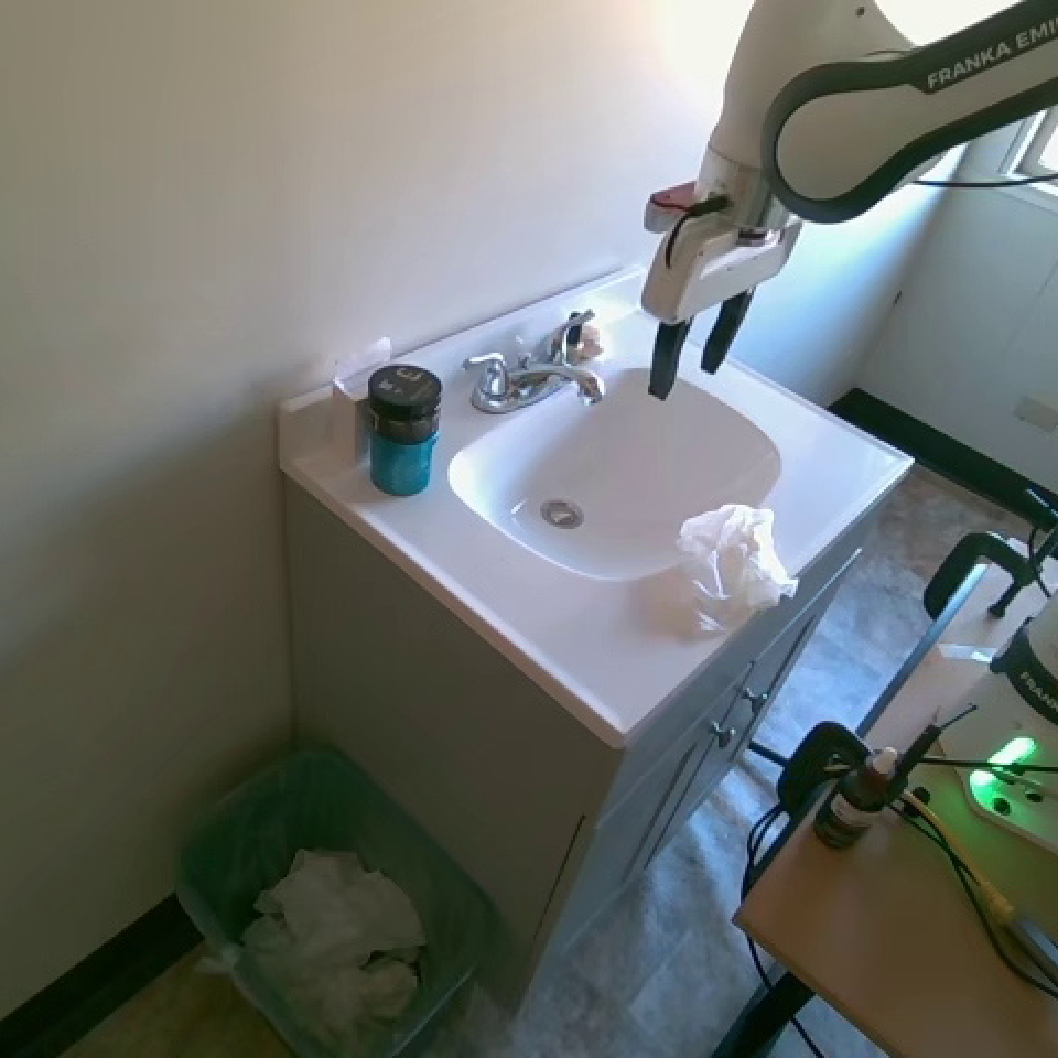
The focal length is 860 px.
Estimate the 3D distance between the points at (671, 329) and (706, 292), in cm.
4.6
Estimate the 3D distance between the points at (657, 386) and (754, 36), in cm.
29.5
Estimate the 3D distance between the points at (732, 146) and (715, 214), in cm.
5.2
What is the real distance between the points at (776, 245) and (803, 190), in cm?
22.1
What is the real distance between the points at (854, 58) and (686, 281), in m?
0.19
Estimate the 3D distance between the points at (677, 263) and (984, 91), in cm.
23.9
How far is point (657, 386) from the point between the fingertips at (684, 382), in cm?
5.0
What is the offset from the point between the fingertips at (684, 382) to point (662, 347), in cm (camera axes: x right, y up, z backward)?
-3.5, 2.1, 6.8
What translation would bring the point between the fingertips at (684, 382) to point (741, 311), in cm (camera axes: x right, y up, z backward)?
5.1, 6.5, 2.1
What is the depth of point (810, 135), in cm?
56.1
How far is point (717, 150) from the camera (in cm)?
69.3
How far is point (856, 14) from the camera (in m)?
0.61
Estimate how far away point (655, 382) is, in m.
0.82
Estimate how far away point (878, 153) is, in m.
0.55
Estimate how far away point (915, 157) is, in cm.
54.3
